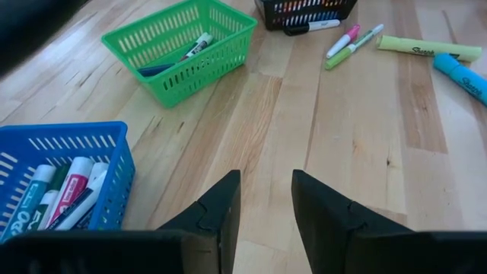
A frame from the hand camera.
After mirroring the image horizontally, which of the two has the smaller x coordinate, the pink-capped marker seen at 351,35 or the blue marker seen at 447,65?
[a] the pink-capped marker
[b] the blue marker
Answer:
b
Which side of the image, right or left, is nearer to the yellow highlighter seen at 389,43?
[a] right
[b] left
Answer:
a
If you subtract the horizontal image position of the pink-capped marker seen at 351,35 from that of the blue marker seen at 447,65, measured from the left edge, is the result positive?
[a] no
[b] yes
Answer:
b
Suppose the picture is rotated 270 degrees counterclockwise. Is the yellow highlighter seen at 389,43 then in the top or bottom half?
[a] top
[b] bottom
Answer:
b
